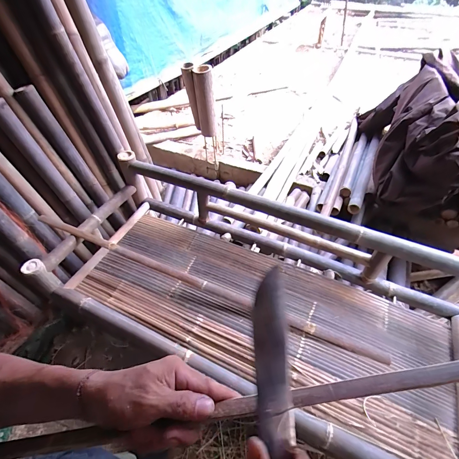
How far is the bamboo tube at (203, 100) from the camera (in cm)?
166.3
